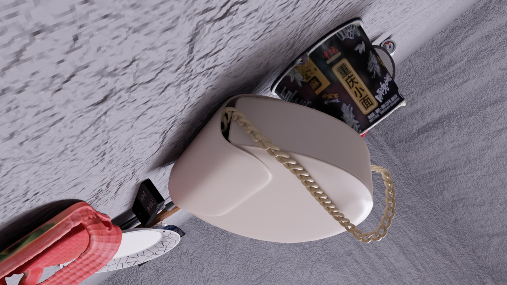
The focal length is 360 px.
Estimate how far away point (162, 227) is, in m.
0.734
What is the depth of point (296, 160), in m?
0.363
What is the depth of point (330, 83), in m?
0.392
